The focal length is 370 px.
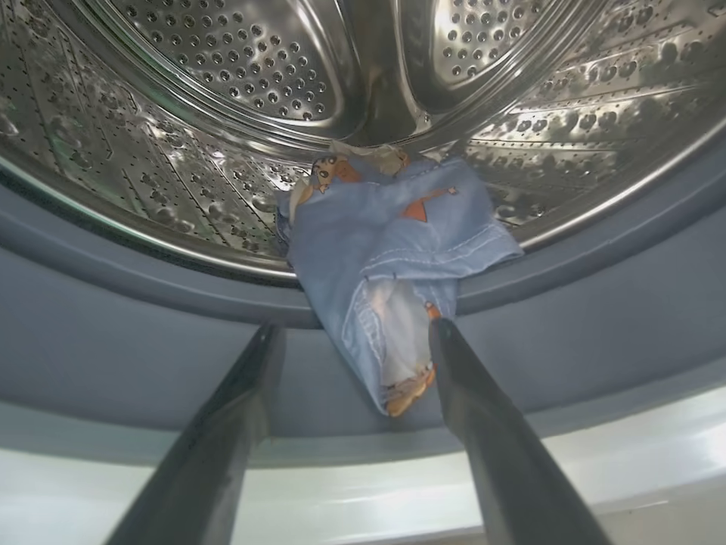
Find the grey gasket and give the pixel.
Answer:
(34, 317)

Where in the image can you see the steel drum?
(246, 67)

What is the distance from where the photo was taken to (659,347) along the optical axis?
12.2cm

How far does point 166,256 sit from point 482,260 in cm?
13.3

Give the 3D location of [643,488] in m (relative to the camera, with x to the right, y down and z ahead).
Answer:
(0.132, 0.102, 0.170)

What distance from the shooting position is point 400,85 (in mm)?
392

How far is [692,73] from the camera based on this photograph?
0.250 meters

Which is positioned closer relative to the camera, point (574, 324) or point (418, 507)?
point (574, 324)

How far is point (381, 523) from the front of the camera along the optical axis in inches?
7.30

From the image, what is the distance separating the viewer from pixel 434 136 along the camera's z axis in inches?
16.58

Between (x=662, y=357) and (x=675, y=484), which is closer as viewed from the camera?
(x=662, y=357)

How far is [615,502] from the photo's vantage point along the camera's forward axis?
174 mm

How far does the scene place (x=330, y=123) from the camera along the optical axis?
1.336 feet

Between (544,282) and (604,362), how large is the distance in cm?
4.2

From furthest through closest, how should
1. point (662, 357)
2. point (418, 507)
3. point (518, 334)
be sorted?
point (418, 507) > point (518, 334) > point (662, 357)

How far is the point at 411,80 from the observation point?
0.388m

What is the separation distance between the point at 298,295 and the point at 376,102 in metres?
0.310

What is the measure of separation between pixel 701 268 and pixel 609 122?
222 mm

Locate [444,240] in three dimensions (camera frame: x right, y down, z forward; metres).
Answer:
(0.036, -0.014, 0.165)
